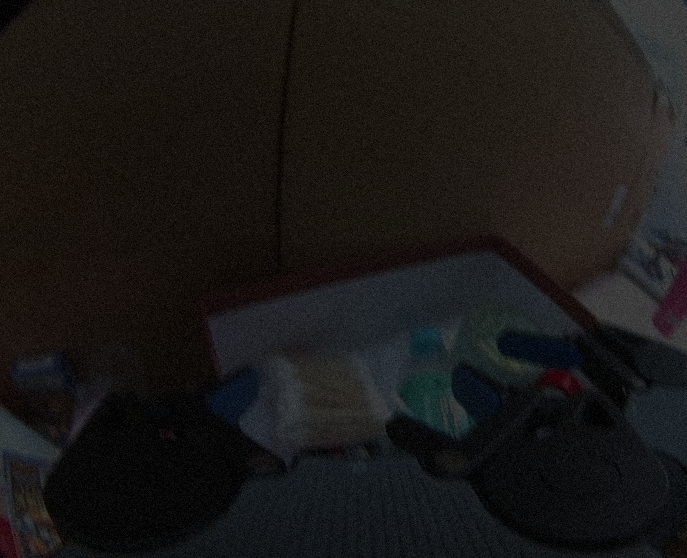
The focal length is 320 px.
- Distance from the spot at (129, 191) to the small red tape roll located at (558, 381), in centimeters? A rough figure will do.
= 34
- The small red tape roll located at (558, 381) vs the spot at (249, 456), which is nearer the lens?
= spot at (249, 456)
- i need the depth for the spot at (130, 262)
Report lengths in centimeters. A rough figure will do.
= 17
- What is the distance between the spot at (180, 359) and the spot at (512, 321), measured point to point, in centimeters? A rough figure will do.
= 30
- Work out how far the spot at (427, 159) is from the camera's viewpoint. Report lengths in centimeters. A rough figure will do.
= 22
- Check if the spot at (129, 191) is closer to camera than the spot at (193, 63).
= No
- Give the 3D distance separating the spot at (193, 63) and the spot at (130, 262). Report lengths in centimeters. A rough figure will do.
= 13
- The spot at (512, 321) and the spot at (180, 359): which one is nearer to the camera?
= spot at (180, 359)
